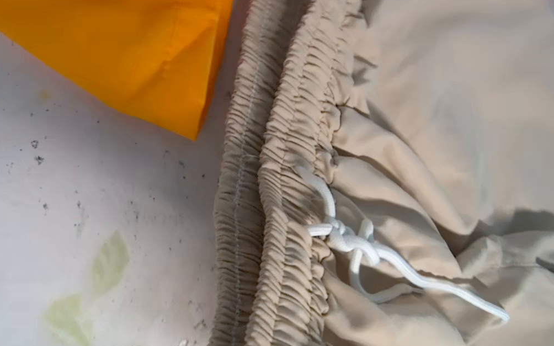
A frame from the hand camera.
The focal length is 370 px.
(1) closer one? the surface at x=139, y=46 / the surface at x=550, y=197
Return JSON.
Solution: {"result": "surface at x=139, y=46"}
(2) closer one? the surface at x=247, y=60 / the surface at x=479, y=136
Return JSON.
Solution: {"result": "surface at x=247, y=60"}
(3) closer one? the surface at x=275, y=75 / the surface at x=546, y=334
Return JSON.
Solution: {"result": "surface at x=275, y=75"}
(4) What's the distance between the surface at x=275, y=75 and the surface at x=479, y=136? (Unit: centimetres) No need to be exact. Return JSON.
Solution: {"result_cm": 19}
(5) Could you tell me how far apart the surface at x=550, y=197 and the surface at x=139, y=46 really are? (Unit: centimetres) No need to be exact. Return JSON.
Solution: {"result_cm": 36}
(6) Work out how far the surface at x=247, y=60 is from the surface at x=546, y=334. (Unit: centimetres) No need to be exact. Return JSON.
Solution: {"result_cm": 35}
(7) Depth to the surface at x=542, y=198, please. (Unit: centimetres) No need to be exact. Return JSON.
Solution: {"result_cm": 35}
